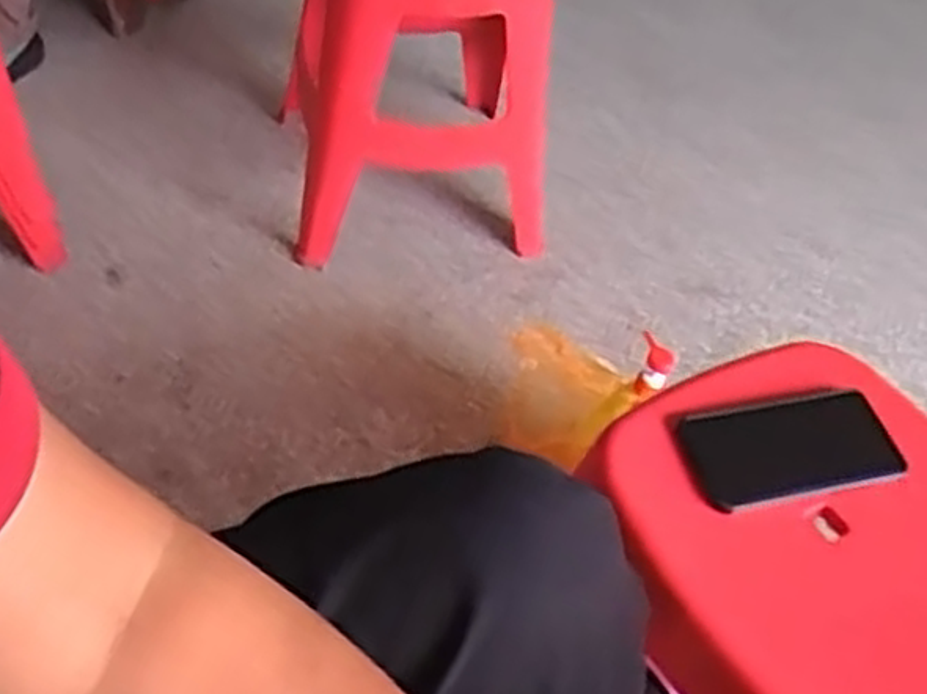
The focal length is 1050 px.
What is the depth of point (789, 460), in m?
0.774
